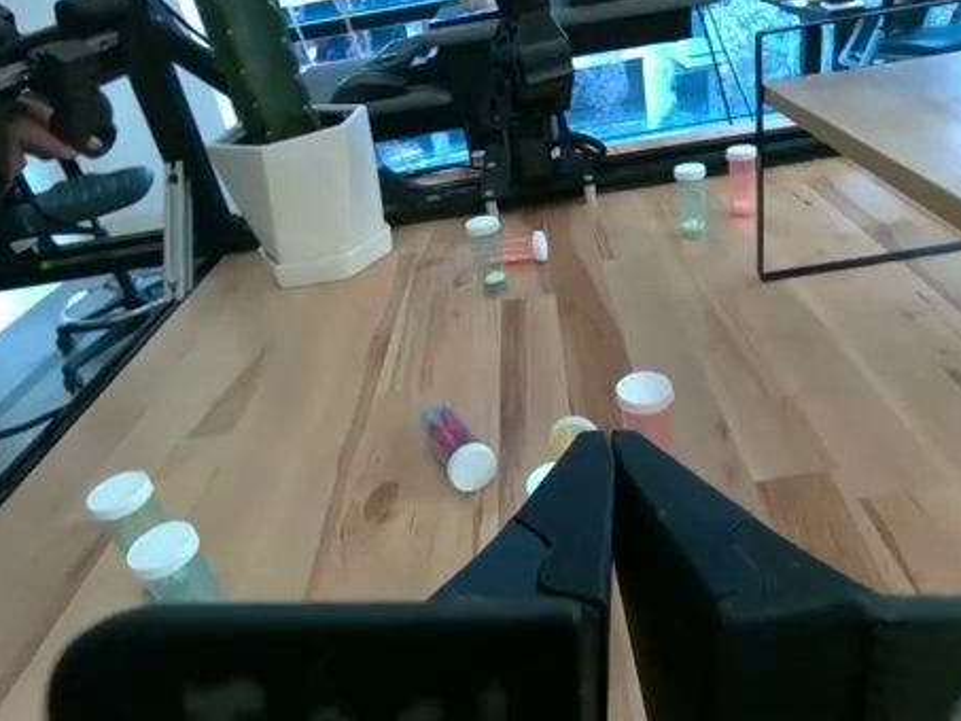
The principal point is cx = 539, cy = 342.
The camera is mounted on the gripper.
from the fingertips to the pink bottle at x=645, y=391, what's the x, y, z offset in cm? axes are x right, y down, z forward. (3.3, 0.5, 21.9)
